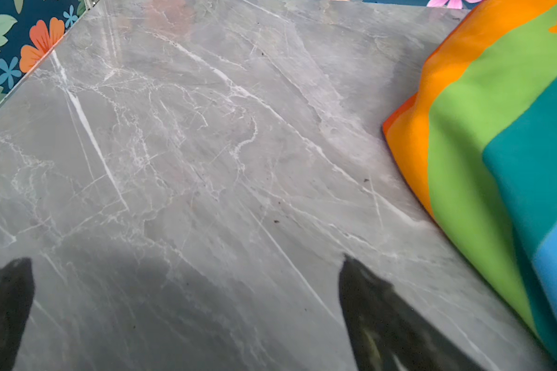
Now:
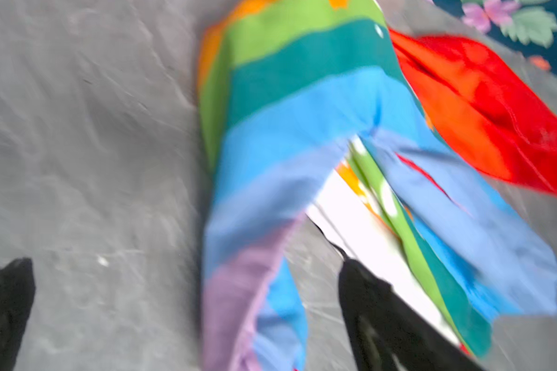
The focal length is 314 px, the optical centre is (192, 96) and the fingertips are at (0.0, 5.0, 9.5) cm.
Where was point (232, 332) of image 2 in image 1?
out of view
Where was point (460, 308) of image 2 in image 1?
out of view
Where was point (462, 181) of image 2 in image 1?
out of view
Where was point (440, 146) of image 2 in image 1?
out of view
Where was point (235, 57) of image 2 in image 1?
[475, 132]
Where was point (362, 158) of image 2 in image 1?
out of view
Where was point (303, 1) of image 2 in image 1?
[520, 45]
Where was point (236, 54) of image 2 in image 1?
[473, 129]
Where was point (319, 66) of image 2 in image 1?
out of view
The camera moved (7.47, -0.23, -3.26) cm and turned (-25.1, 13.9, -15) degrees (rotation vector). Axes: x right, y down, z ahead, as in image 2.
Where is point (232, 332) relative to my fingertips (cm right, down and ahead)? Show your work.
Same point in image 1: out of view, so can't triangulate
Depth: about 17.3 cm
Right of the camera: about 2.2 cm
Down from the camera: about 12.2 cm
From the fingertips = (right, down, depth) - fingertips = (2.2, 12.2, 17.3) - (0.0, 5.0, 9.5) = (2.2, 7.2, 7.8) cm
Between the fingers? no
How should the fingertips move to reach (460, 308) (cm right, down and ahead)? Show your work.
Same point in image 1: out of view, so can't triangulate
Depth: about 23.6 cm
Right of the camera: about 20.2 cm
Down from the camera: about 14.9 cm
From the fingertips = (right, down, depth) - fingertips = (20.2, 14.9, 23.6) - (0.0, 5.0, 9.5) = (20.2, 9.9, 14.1) cm
Between the fingers? no
